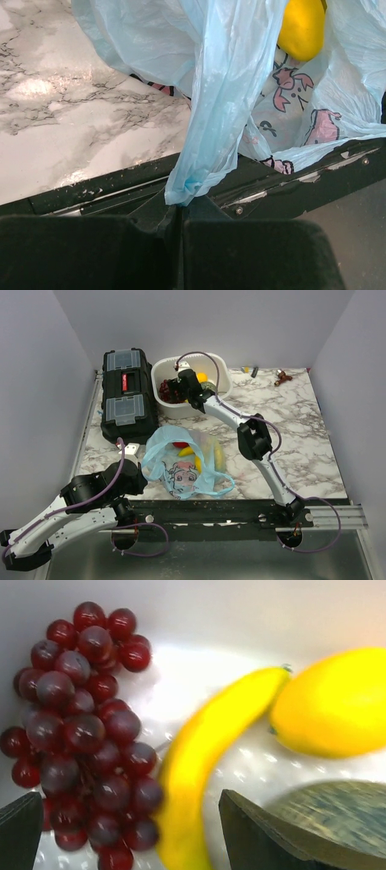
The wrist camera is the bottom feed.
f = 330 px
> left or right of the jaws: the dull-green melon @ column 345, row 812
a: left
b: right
b
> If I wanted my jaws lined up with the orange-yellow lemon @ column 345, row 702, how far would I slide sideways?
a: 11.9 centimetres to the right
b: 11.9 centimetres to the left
a
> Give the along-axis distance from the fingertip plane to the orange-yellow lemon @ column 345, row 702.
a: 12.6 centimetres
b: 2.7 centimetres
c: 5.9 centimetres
c
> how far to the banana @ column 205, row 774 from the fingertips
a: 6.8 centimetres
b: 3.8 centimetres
a
